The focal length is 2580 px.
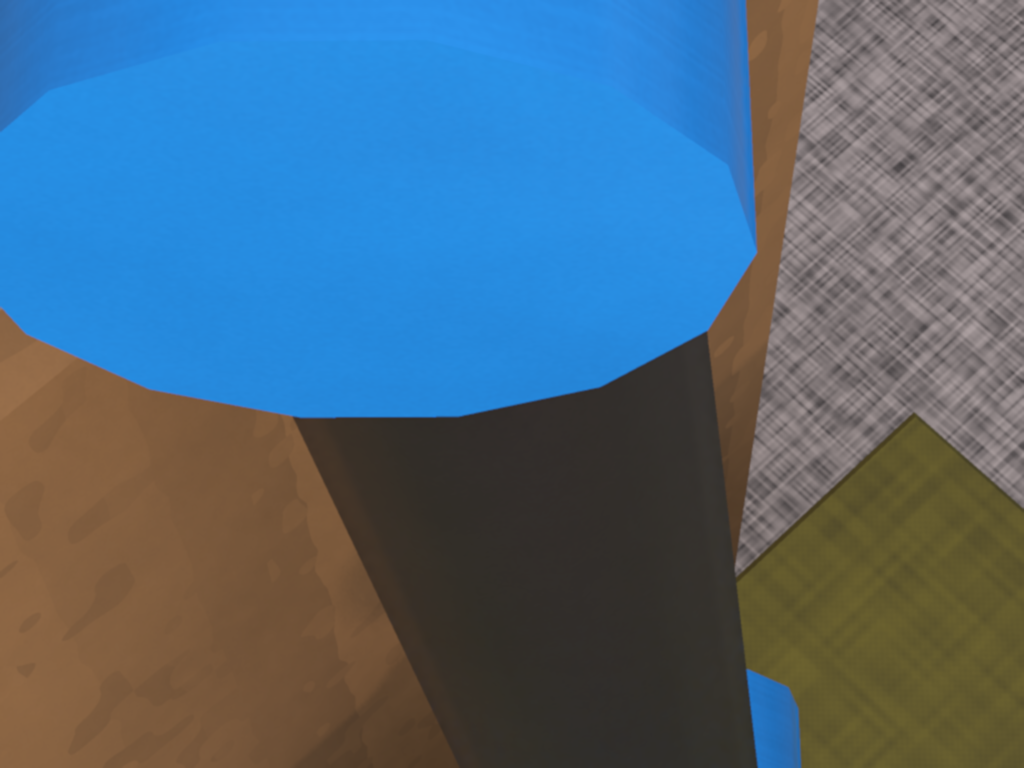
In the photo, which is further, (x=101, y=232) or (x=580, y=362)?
(x=580, y=362)

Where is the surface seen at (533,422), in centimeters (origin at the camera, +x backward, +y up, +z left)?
(-30.6, -0.5, -0.3)

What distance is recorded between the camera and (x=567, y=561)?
34.6 centimetres

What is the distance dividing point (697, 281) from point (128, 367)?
0.060m

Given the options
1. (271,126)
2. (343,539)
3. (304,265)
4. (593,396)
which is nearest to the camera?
(271,126)

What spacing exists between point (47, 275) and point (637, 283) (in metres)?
0.056

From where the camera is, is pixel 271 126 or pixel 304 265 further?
pixel 304 265

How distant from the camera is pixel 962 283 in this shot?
1.695m

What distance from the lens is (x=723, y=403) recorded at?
0.909 metres

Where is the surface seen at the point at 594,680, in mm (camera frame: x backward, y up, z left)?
(-390, -45, -12)

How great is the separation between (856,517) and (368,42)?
1.991 ft

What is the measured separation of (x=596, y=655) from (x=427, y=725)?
1.780 ft

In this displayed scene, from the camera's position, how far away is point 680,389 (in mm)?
331

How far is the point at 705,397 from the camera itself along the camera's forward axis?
354 millimetres

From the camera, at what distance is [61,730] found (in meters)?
0.669

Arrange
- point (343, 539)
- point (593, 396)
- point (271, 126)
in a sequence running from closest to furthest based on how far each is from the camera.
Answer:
point (271, 126)
point (593, 396)
point (343, 539)

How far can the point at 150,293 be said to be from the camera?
0.810 feet

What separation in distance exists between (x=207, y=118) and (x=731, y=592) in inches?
8.86

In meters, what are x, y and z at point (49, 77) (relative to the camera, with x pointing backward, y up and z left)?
(-0.214, 0.025, 0.038)

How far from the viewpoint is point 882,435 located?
1.650 m

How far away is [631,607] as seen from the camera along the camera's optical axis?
1.222 feet

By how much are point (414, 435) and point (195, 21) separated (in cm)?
10.5

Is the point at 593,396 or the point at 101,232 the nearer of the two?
the point at 101,232
